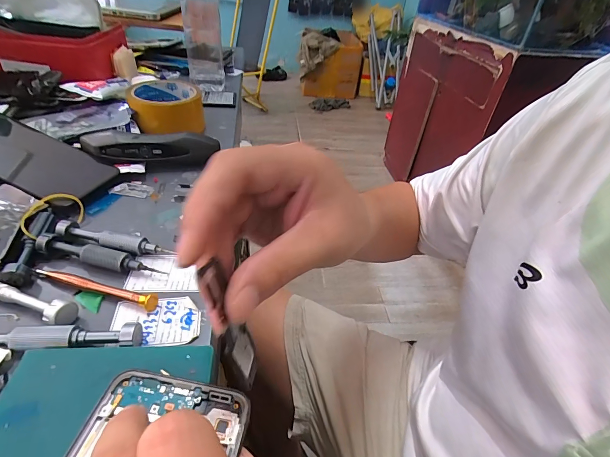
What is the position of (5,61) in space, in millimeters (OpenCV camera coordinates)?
(-424, -236, 465)

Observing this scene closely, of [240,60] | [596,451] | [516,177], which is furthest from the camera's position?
[240,60]

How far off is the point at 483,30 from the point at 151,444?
1.335m

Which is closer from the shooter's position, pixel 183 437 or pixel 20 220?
pixel 183 437

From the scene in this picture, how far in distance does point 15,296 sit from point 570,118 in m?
0.416

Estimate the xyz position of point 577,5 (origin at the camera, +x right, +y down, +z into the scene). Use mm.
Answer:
(782, -642, 943)

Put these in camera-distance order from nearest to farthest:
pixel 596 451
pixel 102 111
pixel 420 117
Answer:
pixel 596 451 → pixel 102 111 → pixel 420 117

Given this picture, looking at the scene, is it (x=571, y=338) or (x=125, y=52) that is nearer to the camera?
(x=571, y=338)

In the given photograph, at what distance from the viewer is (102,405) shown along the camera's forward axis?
0.557ft

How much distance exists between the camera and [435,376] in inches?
15.04

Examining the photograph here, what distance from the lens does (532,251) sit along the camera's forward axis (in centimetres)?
25.4

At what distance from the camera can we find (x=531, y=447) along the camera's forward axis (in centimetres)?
23.5

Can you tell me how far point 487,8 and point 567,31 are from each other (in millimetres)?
240

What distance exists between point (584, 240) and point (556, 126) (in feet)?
0.296

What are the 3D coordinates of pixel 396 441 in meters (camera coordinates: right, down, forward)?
(0.111, 0.257, 0.396)

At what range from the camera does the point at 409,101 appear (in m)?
1.654

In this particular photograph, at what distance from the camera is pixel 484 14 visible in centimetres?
104.3

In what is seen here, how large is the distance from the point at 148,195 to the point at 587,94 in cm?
38.7

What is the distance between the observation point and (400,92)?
1613 millimetres

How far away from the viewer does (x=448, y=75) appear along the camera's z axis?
4.105 feet

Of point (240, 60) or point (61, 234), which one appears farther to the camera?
point (240, 60)

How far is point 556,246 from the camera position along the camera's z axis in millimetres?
239

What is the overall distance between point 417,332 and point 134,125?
3.380ft
